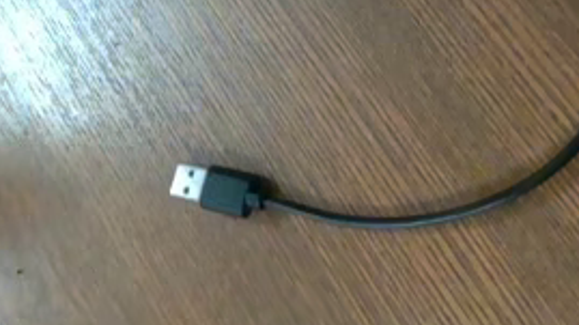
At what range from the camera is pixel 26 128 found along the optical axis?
28.3 cm

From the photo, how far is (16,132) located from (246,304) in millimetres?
128

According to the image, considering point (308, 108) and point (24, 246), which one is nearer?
point (308, 108)

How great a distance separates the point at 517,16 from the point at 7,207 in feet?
0.693

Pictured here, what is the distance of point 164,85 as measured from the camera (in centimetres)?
25.3

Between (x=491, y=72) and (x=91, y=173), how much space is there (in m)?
0.151

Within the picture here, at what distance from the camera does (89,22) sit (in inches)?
10.60

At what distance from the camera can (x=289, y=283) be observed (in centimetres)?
22.8

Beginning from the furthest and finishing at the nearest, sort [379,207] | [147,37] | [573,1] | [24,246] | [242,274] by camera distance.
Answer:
[24,246], [147,37], [242,274], [379,207], [573,1]

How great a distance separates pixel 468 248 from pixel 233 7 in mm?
111

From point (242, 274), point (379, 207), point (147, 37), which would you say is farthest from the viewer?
point (147, 37)

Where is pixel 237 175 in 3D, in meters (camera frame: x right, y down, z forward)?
(-0.018, 0.004, 0.234)

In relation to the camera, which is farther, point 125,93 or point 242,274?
point 125,93

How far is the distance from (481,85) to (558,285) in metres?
0.059

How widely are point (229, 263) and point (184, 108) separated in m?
0.057

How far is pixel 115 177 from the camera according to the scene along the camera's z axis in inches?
10.31

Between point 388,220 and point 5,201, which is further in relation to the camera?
point 5,201

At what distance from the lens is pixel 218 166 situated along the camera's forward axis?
0.789ft

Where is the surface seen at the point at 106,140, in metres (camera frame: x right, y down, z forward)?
(-0.070, -0.008, 0.264)

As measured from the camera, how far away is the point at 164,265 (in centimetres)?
25.1

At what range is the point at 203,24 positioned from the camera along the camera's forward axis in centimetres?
24.6

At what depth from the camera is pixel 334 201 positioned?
222 millimetres

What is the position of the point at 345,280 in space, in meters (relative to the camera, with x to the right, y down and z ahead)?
(0.017, 0.037, 0.220)
